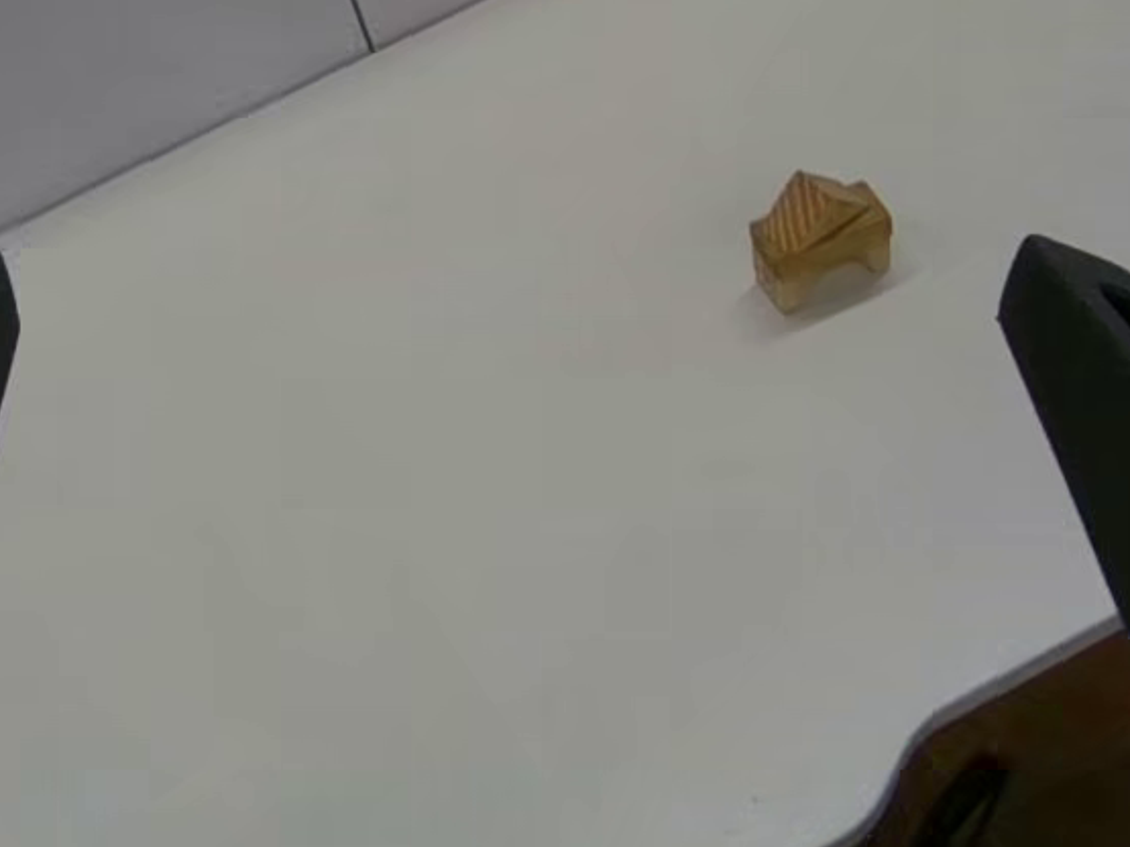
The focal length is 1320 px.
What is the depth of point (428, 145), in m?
0.825
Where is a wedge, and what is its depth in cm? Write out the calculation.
Location: (813, 208)
Opposite edges: (753, 264), (884, 203)
Size in the image = sqrt((884 - 753)^2 + (264 - 203)^2) = 145 px
Actual size: about 6.7 cm
Depth = focal length * actual size / size in the image = 1320 * 6.7 / 145 = 61.0 cm
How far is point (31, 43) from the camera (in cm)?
81.7
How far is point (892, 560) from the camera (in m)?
0.561
